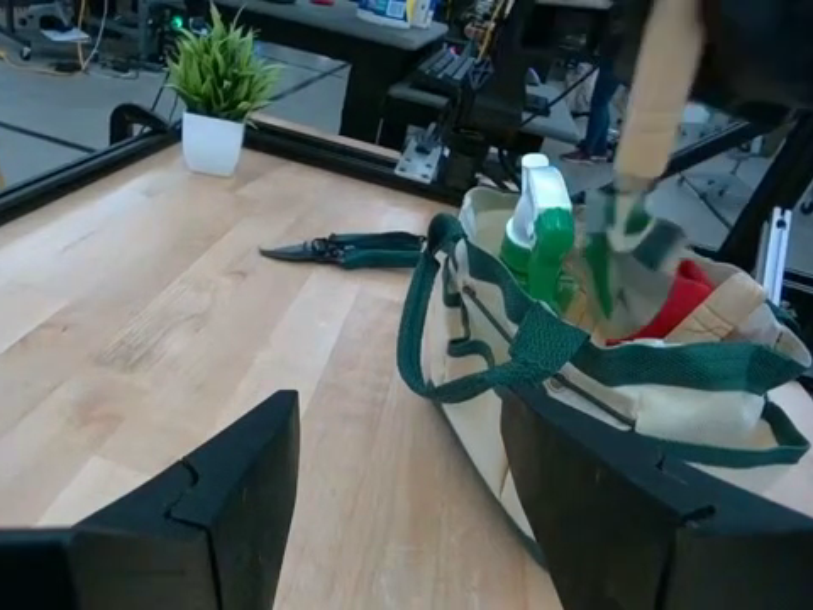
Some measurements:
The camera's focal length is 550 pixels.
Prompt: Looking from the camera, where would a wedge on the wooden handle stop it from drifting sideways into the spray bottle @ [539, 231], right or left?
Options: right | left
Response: left

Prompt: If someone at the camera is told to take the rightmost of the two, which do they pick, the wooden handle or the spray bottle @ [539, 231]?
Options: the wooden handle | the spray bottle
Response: the wooden handle

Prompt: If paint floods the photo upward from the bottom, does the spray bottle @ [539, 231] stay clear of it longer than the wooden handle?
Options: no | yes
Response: no

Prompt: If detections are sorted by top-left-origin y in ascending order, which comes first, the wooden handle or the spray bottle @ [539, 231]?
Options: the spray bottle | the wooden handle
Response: the wooden handle

